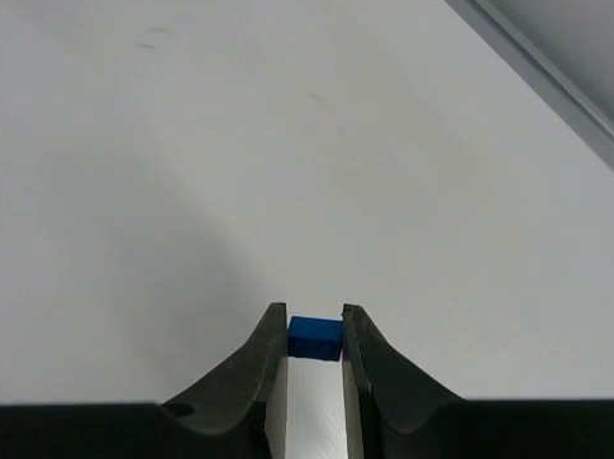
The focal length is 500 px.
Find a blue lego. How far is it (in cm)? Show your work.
Position in the image: (314, 338)
Edges: (312, 358), (316, 319)
Apparent size = sqrt((316 - 312)**2 + (358 - 319)**2) = 39 px
Physical size ~ 1.0 cm
Depth = focal length * physical size / apparent size = 500 * 1.0 / 39 = 12.8 cm
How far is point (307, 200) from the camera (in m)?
0.365
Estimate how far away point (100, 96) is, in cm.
37.3
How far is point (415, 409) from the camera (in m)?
0.073
